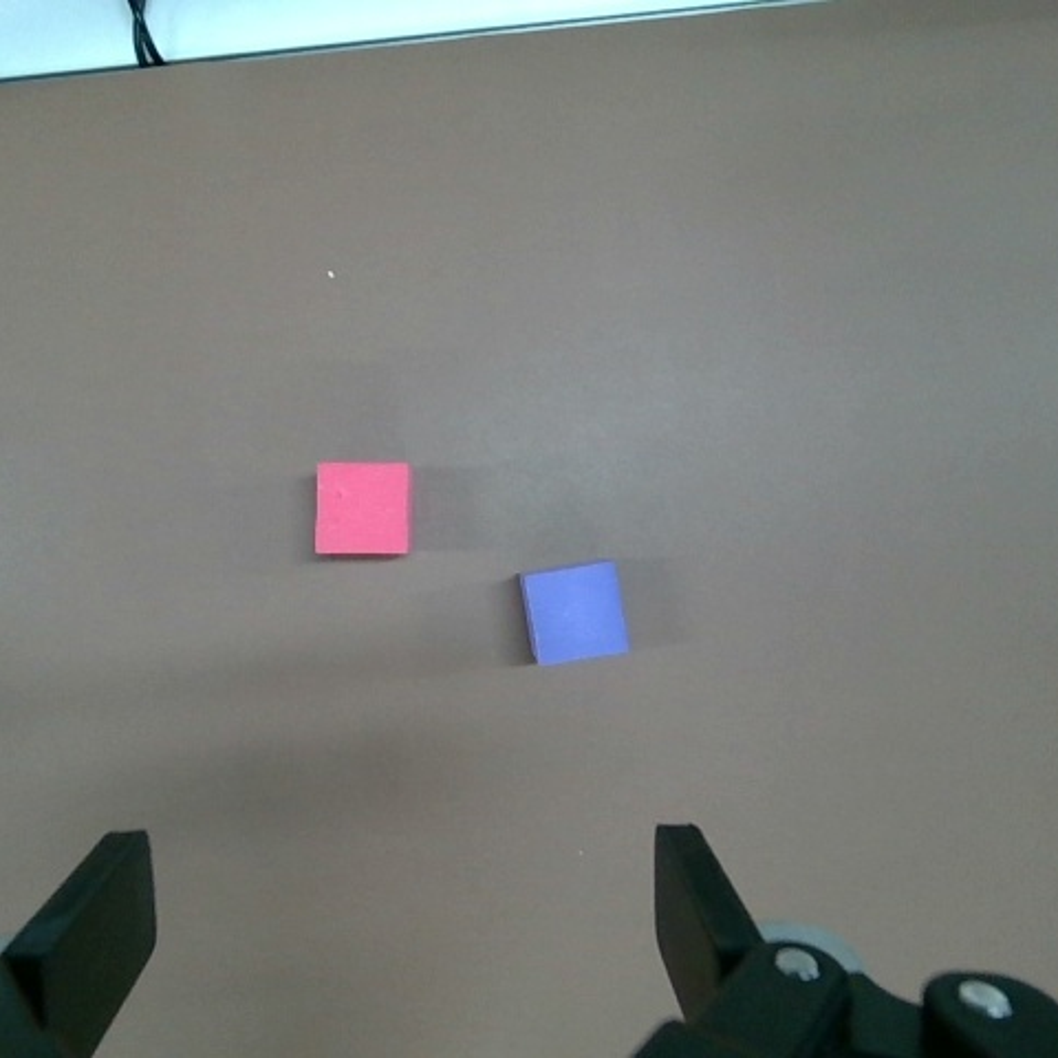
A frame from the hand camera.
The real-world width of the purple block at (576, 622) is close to 61 mm.
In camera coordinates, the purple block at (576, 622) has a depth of 553 mm.
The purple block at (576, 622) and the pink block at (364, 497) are 159 mm apart.
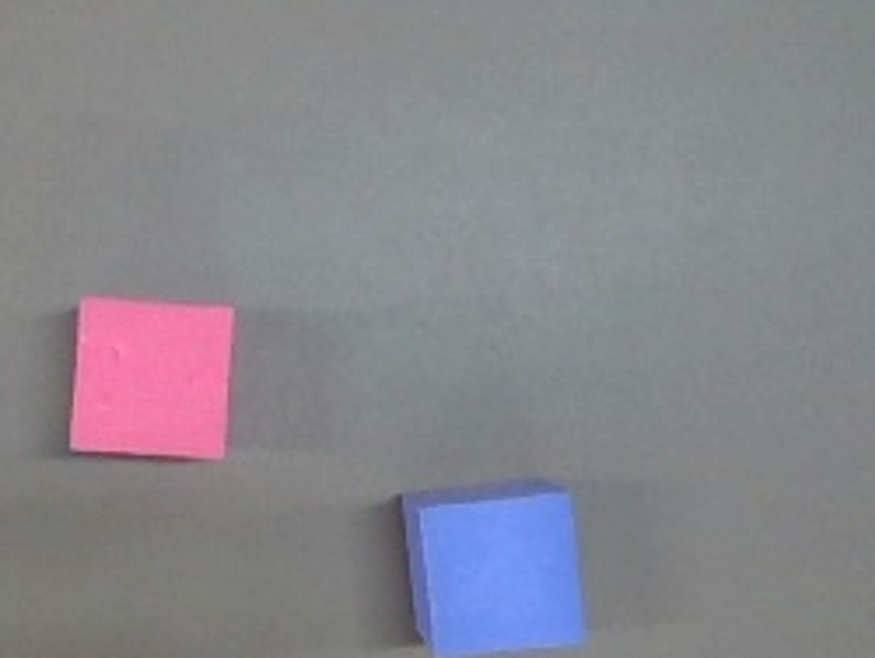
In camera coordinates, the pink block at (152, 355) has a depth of 519 mm.
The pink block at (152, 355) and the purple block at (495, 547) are 151 mm apart.
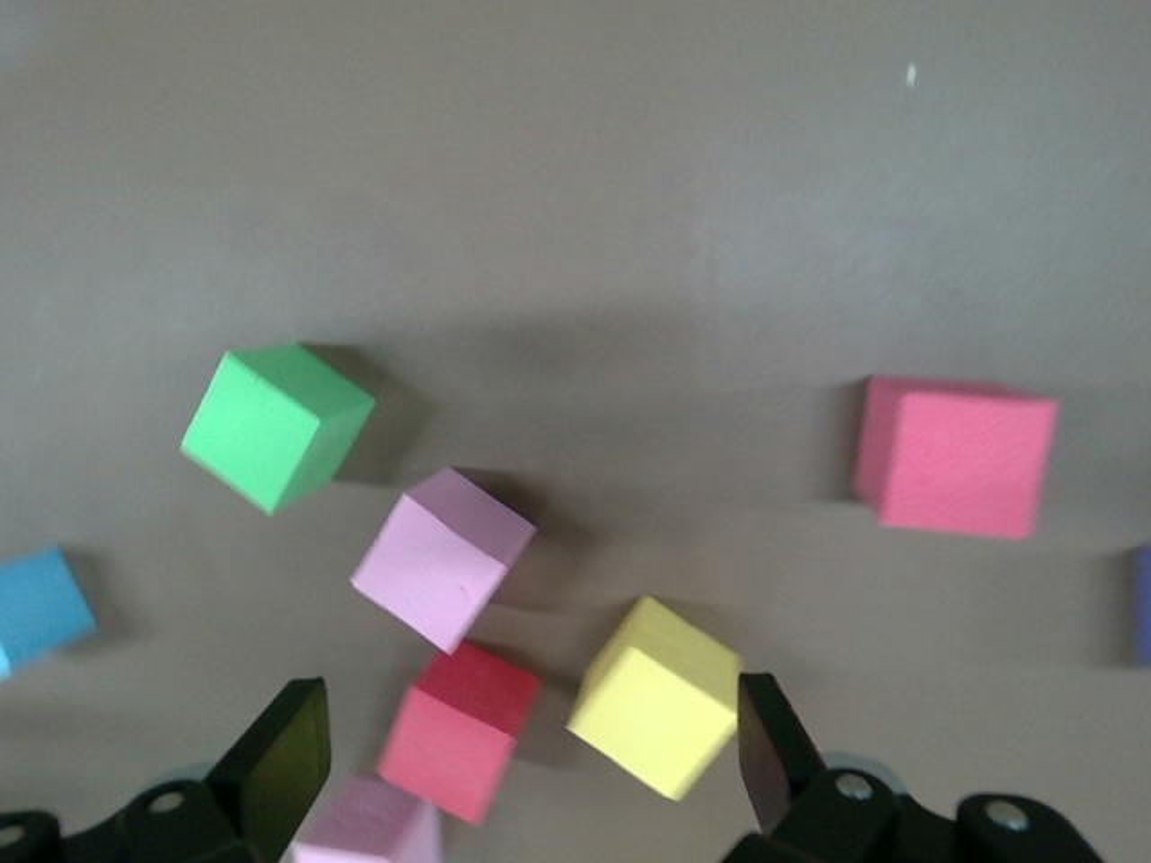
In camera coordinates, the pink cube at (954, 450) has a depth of 291 mm.
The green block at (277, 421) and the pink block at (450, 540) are 105 mm apart.
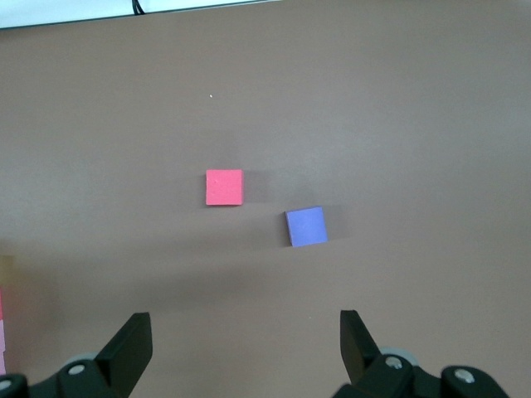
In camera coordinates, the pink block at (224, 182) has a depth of 538 mm.
